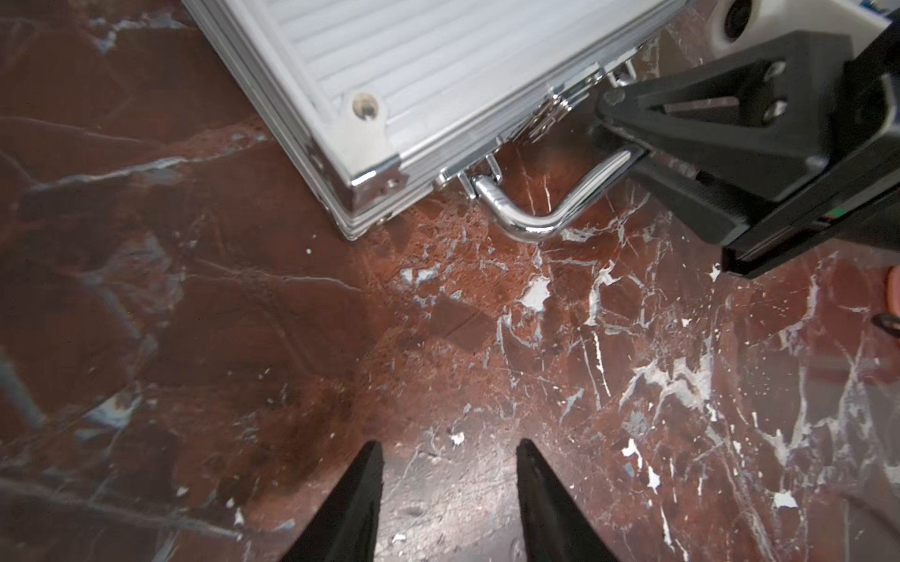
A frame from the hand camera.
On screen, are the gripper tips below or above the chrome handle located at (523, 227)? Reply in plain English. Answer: The gripper tips appear below the chrome handle located at (523, 227) in the picture.
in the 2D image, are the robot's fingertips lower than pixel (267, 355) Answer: Yes.
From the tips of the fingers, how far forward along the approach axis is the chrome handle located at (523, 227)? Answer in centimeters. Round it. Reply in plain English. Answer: Looks like 6 cm.
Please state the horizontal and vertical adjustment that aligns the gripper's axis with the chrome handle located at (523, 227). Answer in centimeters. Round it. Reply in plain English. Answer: Move the gripper 3 cm to the right and 5 cm up.
